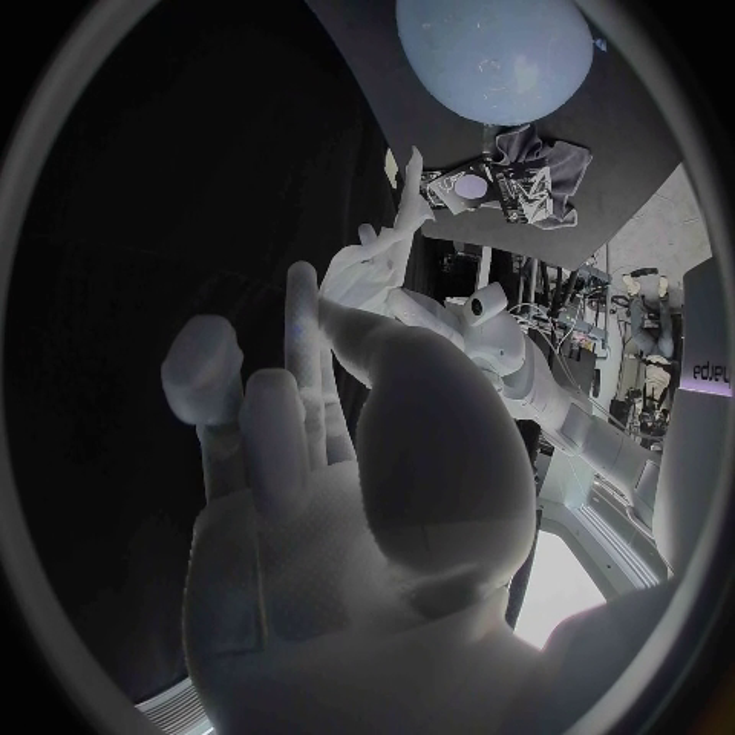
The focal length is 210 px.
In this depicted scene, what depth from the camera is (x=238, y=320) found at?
1.547ft

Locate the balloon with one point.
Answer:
[490,52]

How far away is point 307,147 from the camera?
0.494 meters

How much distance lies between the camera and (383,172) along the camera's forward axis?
908 mm

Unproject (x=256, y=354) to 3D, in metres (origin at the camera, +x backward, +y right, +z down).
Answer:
(-0.544, -0.301, -0.029)

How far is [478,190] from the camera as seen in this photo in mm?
402

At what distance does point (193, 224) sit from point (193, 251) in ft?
0.158

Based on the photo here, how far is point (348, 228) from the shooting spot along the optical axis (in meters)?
0.784

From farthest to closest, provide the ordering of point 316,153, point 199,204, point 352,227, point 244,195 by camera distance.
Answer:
1. point 352,227
2. point 316,153
3. point 244,195
4. point 199,204

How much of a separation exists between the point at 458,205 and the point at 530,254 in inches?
12.99

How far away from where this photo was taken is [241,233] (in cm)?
41.4

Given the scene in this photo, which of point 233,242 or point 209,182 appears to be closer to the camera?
point 209,182

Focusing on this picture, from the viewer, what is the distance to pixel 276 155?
0.421 metres

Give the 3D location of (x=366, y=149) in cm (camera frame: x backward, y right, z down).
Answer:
(-74.3, 2.4, -80.3)

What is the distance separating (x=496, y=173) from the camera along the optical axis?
0.314 meters

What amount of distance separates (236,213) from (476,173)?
1.876 ft

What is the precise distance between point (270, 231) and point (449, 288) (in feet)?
8.942

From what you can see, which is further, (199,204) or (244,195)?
(244,195)
